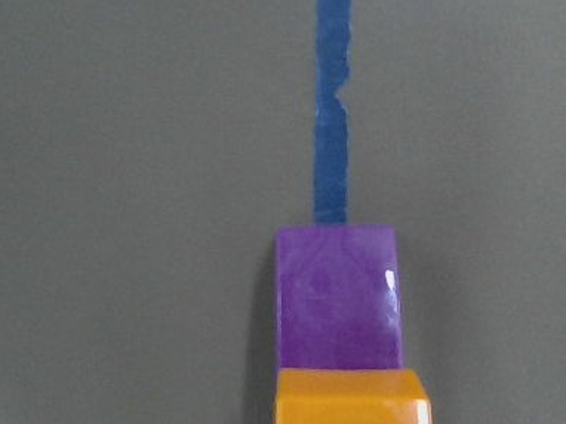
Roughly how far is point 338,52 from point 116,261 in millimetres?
89

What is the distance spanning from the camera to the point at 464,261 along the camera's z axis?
0.646ft

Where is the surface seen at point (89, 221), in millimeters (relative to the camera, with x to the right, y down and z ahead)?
(-57, 3, 203)

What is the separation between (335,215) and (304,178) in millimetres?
14

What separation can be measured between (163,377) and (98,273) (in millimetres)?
36

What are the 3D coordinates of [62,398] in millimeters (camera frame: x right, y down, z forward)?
(-65, 55, 203)

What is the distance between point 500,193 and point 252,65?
8.0 centimetres

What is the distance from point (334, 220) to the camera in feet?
0.65

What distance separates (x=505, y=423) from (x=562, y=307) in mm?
37

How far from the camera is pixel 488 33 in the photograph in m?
0.20

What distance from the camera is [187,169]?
0.659ft

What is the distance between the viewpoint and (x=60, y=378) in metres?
0.20

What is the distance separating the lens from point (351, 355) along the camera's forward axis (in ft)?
0.58

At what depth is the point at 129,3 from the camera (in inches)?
7.92

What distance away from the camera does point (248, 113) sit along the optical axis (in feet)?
0.66

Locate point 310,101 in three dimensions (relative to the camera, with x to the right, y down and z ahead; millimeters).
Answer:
(8, -32, 199)

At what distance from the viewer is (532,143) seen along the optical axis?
195mm

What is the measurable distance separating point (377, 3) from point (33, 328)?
0.453ft
